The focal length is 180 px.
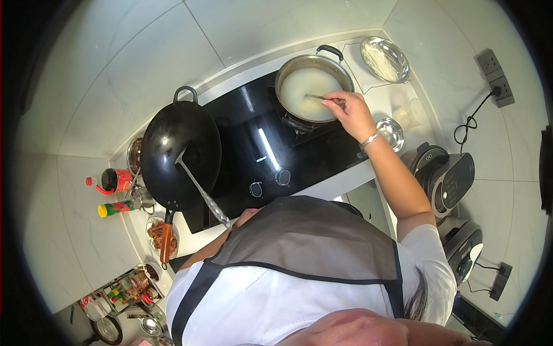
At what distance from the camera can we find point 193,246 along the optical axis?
0.60m

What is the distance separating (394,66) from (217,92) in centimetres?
73.1

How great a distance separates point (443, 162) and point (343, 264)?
0.53 m

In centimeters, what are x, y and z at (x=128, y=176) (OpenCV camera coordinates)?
(-69.6, 2.6, 56.5)

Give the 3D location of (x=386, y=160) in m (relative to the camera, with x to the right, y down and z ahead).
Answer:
(0.212, -0.022, 0.319)

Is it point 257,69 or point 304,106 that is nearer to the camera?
point 304,106

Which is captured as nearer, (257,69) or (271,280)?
(271,280)

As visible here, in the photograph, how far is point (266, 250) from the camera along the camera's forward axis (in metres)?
0.23

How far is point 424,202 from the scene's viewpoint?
286 mm

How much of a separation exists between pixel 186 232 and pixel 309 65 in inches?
29.63

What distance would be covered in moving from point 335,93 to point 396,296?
38.5 cm

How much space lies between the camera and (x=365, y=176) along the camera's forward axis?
0.54m

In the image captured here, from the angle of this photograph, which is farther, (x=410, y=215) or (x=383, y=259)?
(x=410, y=215)

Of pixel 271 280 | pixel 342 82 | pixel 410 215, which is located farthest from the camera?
pixel 342 82

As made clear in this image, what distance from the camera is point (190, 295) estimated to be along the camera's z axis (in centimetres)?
17.2

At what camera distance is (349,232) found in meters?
0.27

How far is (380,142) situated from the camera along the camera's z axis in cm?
32.4

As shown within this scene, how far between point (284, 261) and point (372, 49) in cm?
78.1

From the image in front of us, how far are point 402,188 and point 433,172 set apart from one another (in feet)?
0.84

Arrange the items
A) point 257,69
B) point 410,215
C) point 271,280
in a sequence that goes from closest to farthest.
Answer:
point 271,280 → point 410,215 → point 257,69

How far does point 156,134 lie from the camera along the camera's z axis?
0.49 m

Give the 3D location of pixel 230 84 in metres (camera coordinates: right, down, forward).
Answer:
(-0.199, -0.324, 0.592)

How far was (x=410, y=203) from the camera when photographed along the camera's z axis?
0.969 feet
